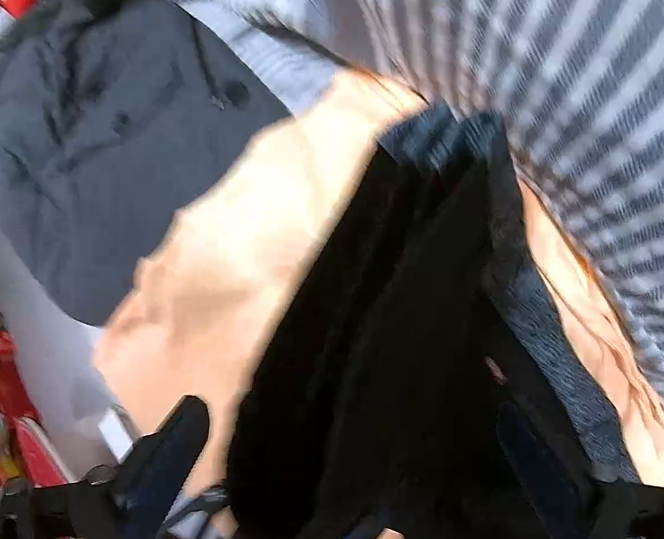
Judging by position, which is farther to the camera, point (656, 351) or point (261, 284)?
point (261, 284)

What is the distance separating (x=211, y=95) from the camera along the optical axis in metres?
0.321

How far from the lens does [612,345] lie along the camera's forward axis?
0.614 ft

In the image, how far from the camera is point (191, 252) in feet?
0.983

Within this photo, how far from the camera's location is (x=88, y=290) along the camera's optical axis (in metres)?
0.384

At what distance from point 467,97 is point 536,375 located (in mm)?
177

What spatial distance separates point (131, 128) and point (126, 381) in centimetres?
29.5

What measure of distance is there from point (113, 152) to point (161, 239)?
0.144 metres

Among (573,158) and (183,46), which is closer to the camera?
(573,158)

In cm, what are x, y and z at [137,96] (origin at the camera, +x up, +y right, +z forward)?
(21.2, -23.5, 34.6)

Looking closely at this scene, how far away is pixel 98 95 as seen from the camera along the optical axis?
0.362m

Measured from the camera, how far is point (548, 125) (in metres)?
0.125

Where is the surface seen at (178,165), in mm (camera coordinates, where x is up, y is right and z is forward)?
(110, -160, 336)

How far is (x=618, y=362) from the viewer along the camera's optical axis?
193 mm

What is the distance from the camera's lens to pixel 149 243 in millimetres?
350

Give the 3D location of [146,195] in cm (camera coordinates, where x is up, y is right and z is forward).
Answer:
(8.4, -20.3, 34.8)

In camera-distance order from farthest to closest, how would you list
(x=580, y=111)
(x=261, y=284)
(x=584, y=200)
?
(x=261, y=284) > (x=584, y=200) > (x=580, y=111)

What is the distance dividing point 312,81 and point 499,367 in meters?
0.268

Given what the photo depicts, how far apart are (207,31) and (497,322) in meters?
0.409

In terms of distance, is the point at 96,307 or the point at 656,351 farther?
the point at 96,307

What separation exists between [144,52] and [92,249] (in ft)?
0.835

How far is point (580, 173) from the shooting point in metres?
0.128

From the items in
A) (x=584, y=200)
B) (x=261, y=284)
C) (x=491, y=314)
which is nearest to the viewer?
(x=584, y=200)
